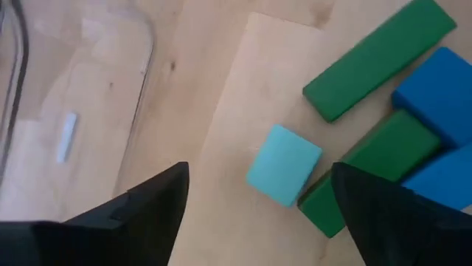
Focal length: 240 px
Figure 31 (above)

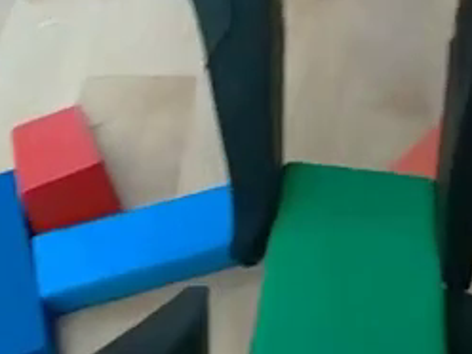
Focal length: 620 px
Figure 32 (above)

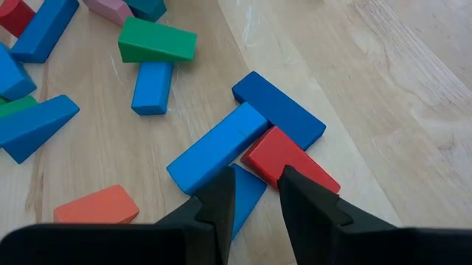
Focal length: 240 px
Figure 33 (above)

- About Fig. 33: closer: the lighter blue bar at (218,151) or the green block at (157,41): The lighter blue bar.
